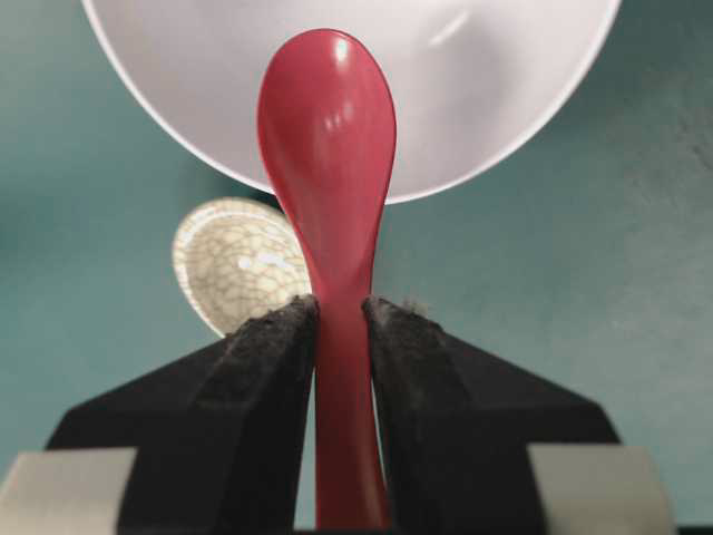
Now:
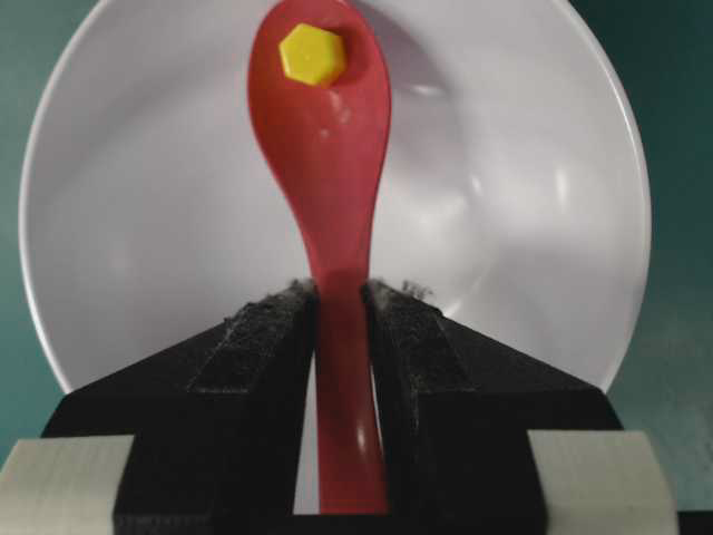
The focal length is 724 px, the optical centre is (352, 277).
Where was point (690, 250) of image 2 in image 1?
out of view
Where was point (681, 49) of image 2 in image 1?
out of view
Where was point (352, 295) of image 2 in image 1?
moved
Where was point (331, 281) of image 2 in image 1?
moved
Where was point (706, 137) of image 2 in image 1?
out of view
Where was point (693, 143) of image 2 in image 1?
out of view
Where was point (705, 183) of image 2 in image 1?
out of view
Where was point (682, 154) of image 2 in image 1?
out of view
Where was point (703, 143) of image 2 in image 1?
out of view
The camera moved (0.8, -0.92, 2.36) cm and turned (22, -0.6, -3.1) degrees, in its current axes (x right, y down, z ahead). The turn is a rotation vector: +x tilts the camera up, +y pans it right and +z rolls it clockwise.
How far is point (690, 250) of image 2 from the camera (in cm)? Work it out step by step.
Match in image 1: out of view, so can't triangulate
Depth ≈ 24.5 cm
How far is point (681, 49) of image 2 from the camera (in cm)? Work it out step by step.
Match in image 1: out of view, so can't triangulate
Depth ≈ 23.5 cm
